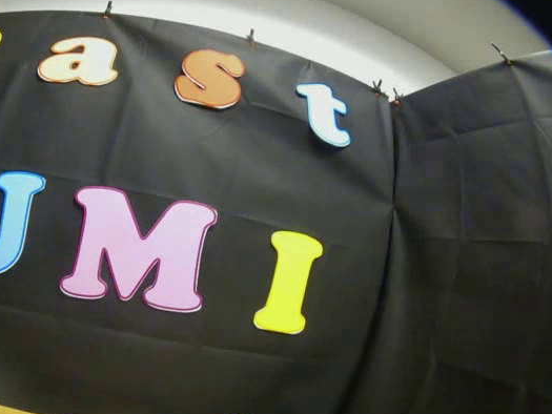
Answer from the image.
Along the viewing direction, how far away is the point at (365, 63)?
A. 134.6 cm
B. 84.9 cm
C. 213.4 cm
A.
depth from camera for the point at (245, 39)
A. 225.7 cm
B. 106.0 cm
B.
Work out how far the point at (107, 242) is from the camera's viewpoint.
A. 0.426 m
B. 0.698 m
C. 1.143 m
B.
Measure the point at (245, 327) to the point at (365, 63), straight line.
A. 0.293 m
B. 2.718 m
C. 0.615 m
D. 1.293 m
D.
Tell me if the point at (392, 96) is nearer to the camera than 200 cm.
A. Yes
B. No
A.
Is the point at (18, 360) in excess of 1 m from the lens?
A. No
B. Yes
A.
